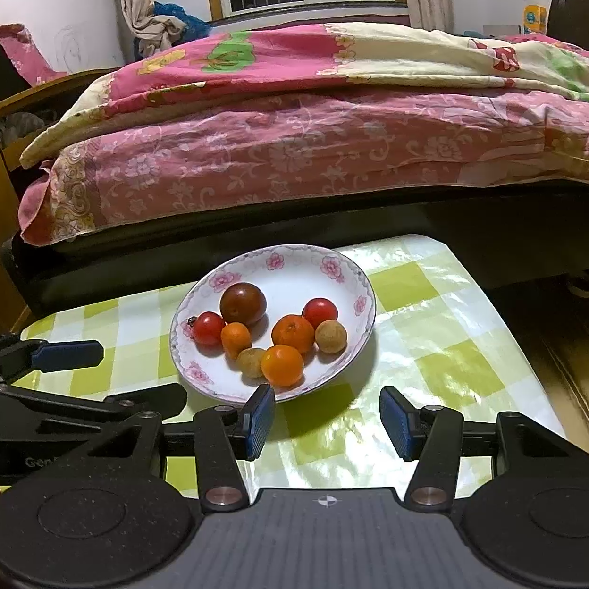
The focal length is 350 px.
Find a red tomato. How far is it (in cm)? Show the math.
Location: (320, 310)
Edge pixels: (309, 322), (331, 302)
Apparent size = sqrt((331 - 309)^2 + (322 - 302)^2) = 30 px
Real size ≈ 2.4 cm
Depth = focal length * real size / apparent size = 350 * 2.4 / 30 = 28.0 cm
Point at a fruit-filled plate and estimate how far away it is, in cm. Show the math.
Location: (226, 338)
Edge pixels: (173, 360), (372, 289)
Apparent size = sqrt((372 - 173)^2 + (360 - 289)^2) = 211 px
Real size ≈ 17.5 cm
Depth = focal length * real size / apparent size = 350 * 17.5 / 211 = 29.0 cm
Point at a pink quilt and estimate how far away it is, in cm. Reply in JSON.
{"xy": [349, 138], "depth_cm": 32.3}
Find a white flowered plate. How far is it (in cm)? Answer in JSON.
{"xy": [291, 274], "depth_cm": 34.8}
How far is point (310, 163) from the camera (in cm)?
33.4
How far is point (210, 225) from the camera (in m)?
0.362
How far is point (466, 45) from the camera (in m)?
0.350
